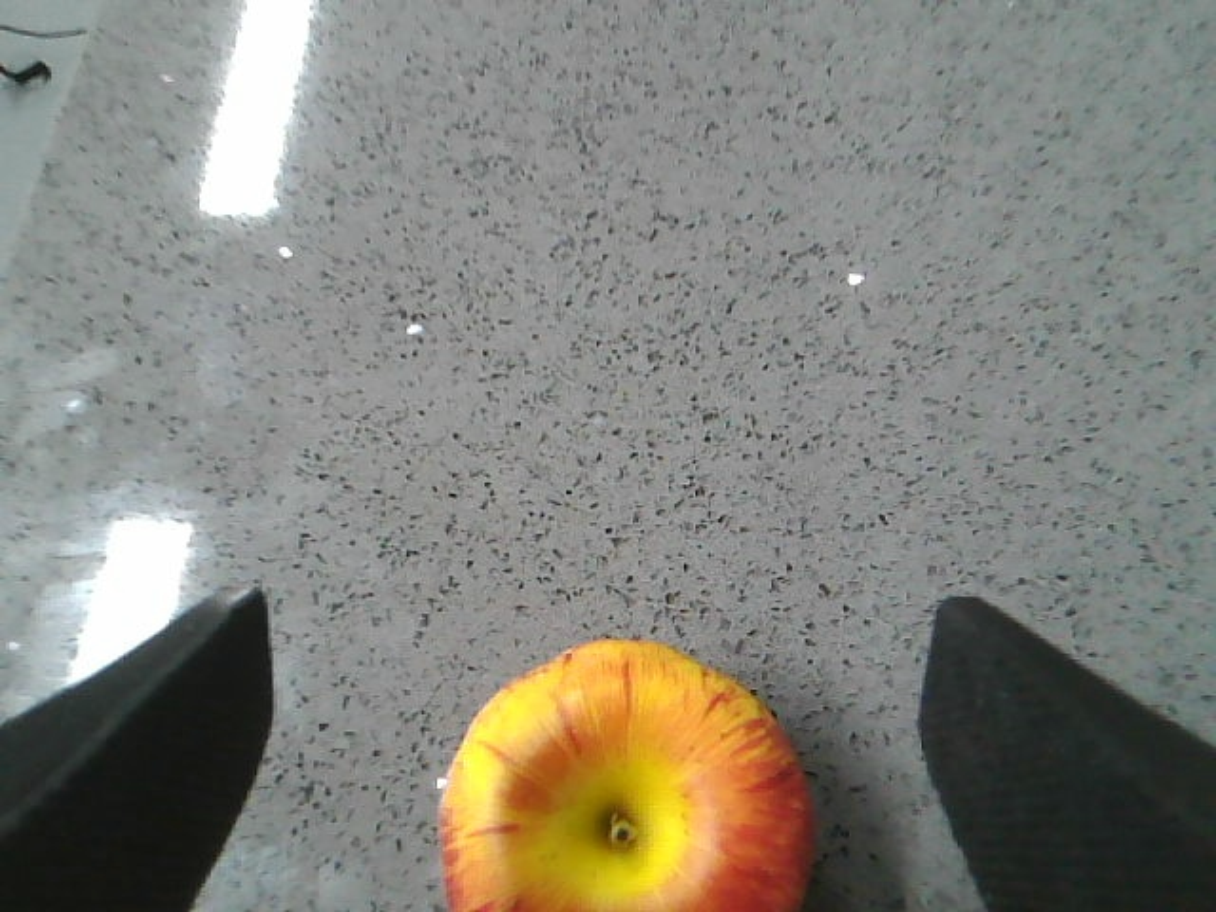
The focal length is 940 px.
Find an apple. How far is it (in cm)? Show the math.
Location: (626, 783)
Edge pixels: (447, 775), (804, 775)
Size in pixels = 804 - 447 = 357 px
True size ≈ 6.6 cm
Depth = focal length · true size / size in pixels = 940 · 6.6 / 357 = 17.4 cm
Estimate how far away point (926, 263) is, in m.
0.286
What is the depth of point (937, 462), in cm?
25.8
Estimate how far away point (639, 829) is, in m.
0.166
